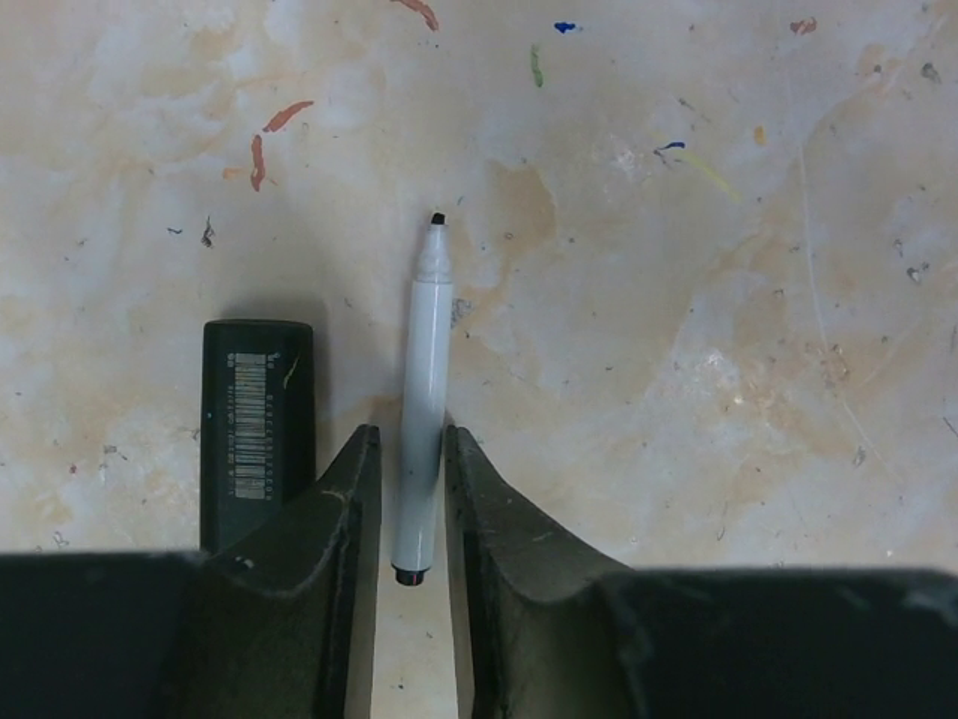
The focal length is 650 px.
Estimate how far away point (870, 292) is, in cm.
14.2
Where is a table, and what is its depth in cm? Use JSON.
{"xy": [743, 300], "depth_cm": 14.4}
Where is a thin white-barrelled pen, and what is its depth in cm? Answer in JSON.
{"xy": [422, 391], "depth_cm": 14.5}
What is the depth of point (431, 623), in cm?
16.2
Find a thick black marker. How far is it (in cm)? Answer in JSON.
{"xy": [256, 427], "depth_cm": 14.0}
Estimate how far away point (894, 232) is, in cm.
14.0
